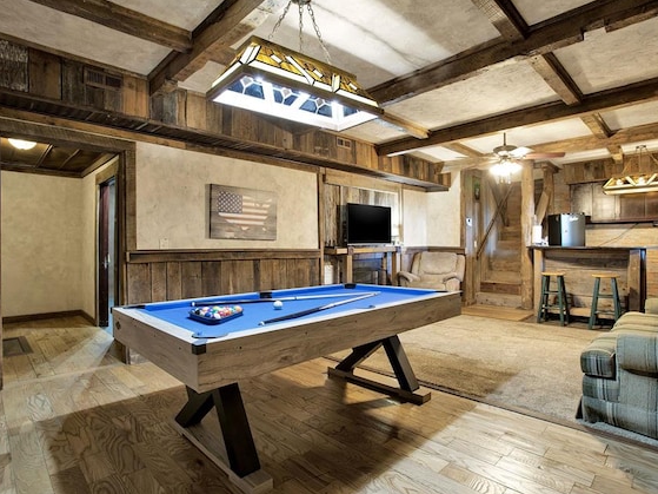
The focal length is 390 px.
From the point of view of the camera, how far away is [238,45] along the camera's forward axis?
305cm

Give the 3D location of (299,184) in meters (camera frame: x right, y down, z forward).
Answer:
(-0.39, -0.84, 5.29)

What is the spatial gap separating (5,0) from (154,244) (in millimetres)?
2148

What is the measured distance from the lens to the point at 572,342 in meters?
4.45

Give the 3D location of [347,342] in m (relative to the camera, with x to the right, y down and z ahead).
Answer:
(0.11, 0.53, 2.16)

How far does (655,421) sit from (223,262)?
3954 millimetres

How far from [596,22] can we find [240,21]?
2.22 metres

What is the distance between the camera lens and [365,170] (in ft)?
19.5

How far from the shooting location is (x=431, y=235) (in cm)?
762

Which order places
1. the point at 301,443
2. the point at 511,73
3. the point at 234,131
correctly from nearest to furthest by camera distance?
the point at 301,443 → the point at 511,73 → the point at 234,131

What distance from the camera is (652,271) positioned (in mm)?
6479

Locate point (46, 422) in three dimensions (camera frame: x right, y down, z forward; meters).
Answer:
(-1.86, 1.16, 2.62)

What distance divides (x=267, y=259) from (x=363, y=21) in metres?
3.00

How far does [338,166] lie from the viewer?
225 inches

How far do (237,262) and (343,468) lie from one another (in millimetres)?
3023

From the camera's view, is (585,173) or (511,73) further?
(585,173)

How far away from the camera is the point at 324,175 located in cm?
562

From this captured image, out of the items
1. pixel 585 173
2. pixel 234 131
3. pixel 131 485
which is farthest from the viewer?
pixel 585 173

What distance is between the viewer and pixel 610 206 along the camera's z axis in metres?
7.39

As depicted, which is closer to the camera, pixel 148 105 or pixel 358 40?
pixel 358 40

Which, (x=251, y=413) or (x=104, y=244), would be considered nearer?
(x=251, y=413)

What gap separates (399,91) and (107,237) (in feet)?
14.7

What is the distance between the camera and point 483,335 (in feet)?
15.9
